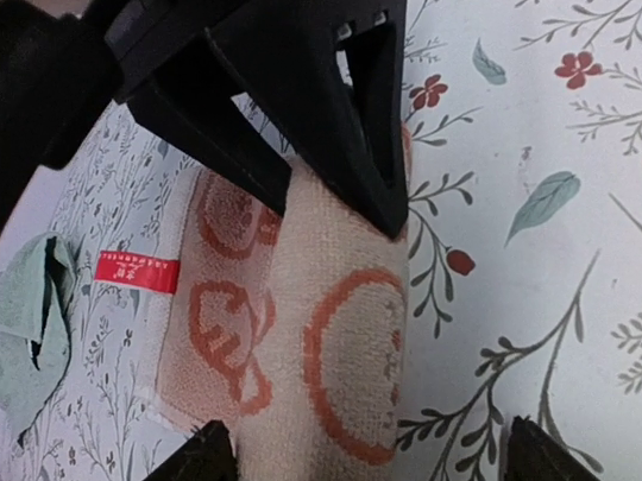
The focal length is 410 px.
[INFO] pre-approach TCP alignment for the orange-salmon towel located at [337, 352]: 0.008 m to the left / 0.022 m up
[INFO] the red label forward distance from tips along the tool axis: 0.087 m
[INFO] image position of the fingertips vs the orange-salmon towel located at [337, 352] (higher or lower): lower
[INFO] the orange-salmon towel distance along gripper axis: 0.011 m
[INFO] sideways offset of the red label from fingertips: 0.112 m to the left
